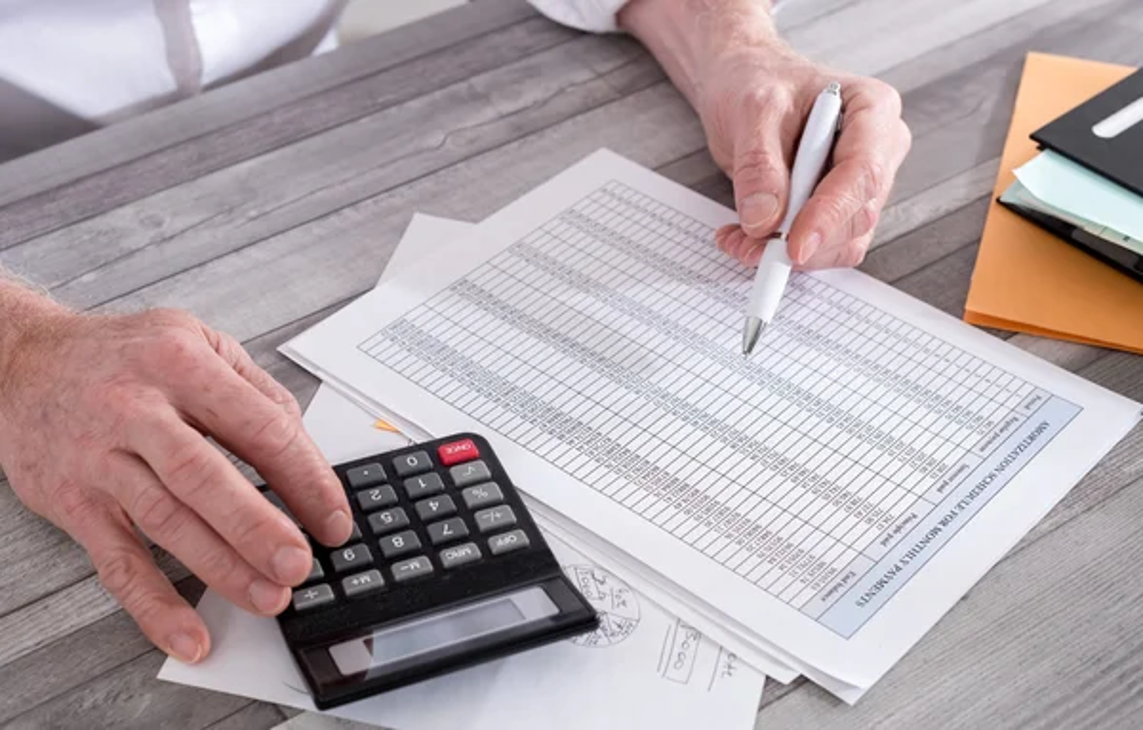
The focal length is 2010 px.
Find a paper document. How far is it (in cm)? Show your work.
Location: (722, 433)
Edges: (380, 290), (1037, 519)
Size in the image = √((1037 − 380)² + (519 − 290)²) = 696 px
True size ≈ 29.1 cm
Distance = focal length × true size ÷ size in the image = 2010 × 29.1 ÷ 696 = 84.0 cm
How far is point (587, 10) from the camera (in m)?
1.06
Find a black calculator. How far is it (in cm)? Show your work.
Location: (427, 574)
Edges: (290, 650), (530, 517)
Size in the image = √((530 − 290)² + (650 − 517)²) = 274 px
True size ≈ 10.2 cm
Distance = focal length × true size ÷ size in the image = 2010 × 10.2 ÷ 274 = 74.8 cm
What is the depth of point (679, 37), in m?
1.04
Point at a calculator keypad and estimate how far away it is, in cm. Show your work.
Location: (414, 525)
Edges: (294, 591), (500, 485)
Size in the image = √((500 − 294)² + (591 − 485)²) = 232 px
True size ≈ 8.8 cm
Distance = focal length × true size ÷ size in the image = 2010 × 8.8 ÷ 232 = 76.2 cm
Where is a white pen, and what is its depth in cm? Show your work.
Location: (799, 197)
Edges: (745, 353), (835, 82)
Size in the image = √((835 − 745)² + (353 − 82)²) = 286 px
True size ≈ 12.8 cm
Distance = focal length × true size ÷ size in the image = 2010 × 12.8 ÷ 286 = 90.0 cm
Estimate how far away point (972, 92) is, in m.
1.04
